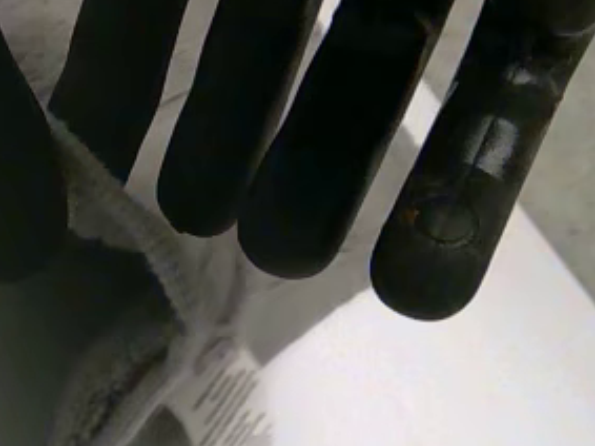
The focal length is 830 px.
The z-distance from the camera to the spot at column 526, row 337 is 45.2cm.
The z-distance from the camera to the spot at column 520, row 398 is 38.5cm.
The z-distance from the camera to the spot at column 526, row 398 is 39.2cm.
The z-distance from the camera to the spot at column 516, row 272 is 51.9cm.
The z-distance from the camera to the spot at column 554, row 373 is 44.9cm.
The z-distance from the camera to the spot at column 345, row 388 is 26.7cm.
